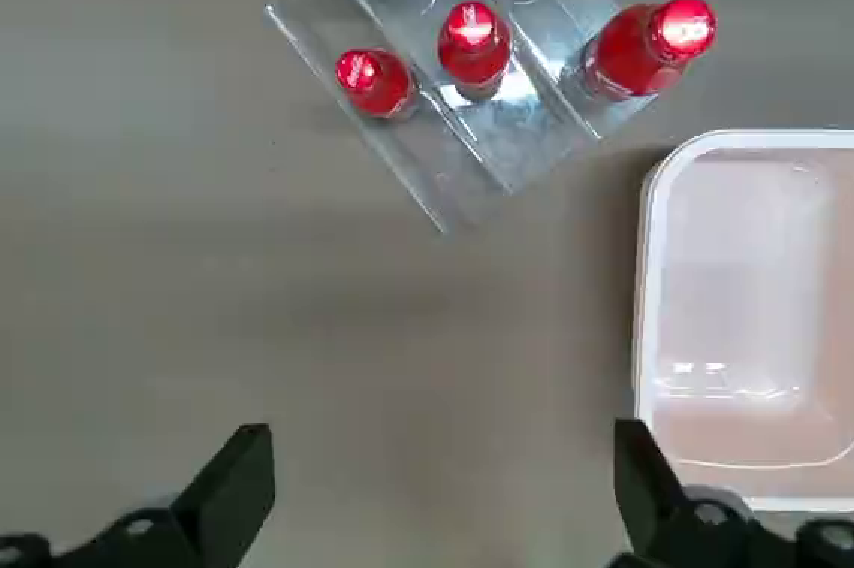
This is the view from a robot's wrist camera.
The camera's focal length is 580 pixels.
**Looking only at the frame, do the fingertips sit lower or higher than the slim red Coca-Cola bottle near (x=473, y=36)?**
lower

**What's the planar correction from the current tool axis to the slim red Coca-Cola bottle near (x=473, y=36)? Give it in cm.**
0.4 cm right, 13.8 cm up

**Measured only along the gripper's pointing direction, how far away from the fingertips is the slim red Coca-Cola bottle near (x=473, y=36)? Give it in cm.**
18.6 cm

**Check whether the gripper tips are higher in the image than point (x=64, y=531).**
yes

